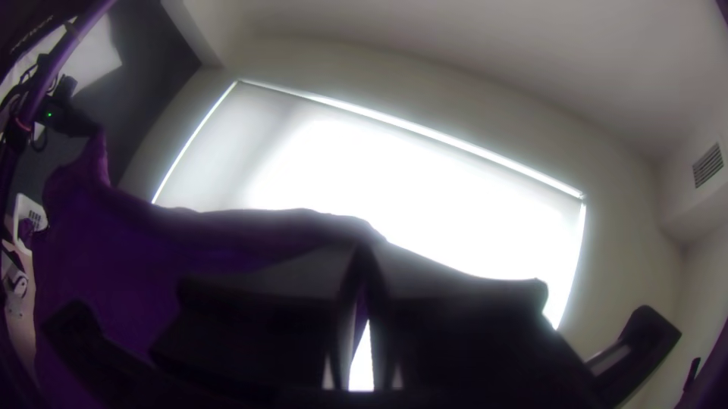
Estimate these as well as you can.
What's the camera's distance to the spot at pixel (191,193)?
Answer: ~1.063 m.
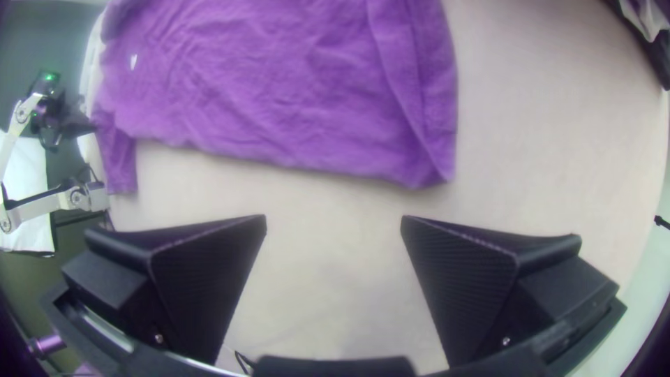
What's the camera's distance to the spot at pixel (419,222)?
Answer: ~0.091 m.
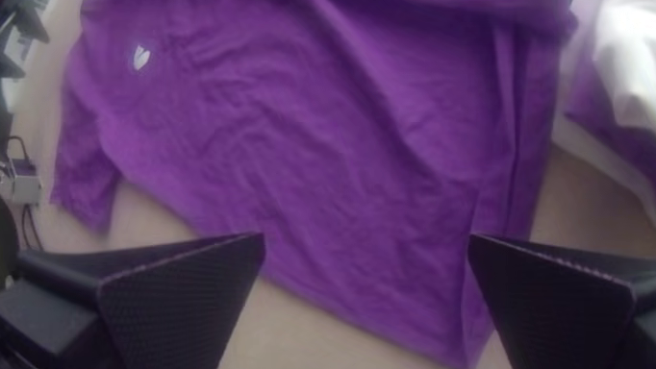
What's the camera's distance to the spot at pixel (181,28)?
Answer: ~0.311 m.
